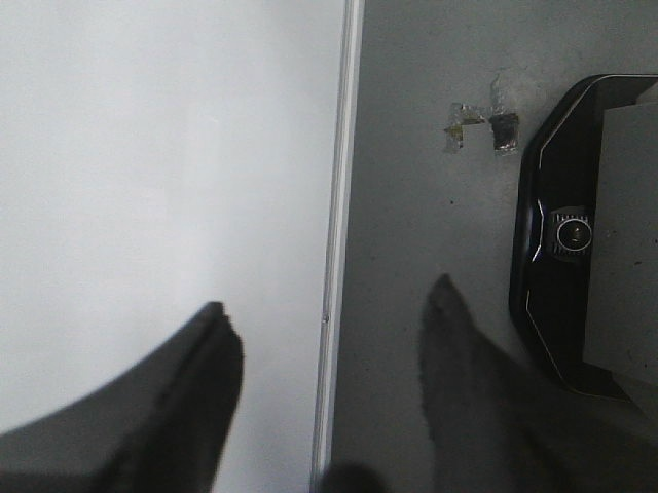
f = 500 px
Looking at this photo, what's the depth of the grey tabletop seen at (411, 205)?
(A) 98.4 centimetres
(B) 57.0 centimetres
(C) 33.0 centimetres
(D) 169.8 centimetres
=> A
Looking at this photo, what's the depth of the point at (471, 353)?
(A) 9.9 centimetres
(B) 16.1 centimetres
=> A
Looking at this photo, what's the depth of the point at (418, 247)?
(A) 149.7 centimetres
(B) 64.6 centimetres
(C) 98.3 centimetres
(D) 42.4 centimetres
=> C
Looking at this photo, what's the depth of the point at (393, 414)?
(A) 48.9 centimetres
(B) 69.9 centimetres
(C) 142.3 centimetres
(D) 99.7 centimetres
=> D
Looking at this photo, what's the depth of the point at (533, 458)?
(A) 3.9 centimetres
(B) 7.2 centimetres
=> B
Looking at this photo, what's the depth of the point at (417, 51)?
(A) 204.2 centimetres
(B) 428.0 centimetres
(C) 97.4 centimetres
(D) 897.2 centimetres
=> C
